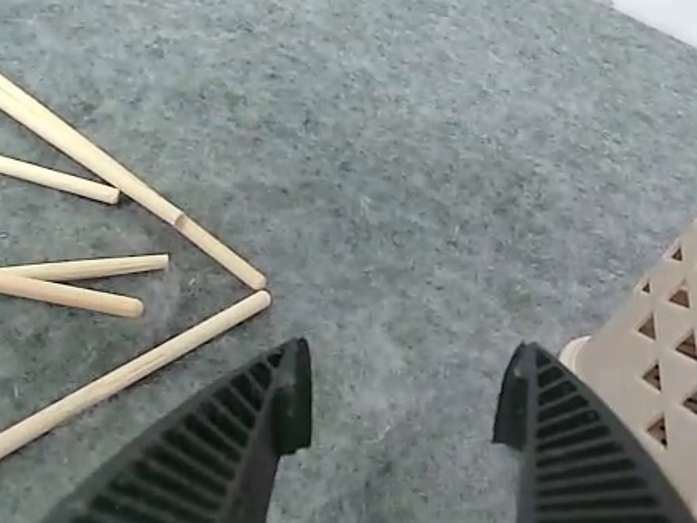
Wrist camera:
the spot at <196, 497> ↔ the chopsticks at <22, 274> distance: 125mm
the chopsticks at <22, 274> depth: 195mm
the spot at <462, 136> z distance from camera: 257mm
the spot at <420, 355> depth beyond the spot at <112, 520>: 119mm
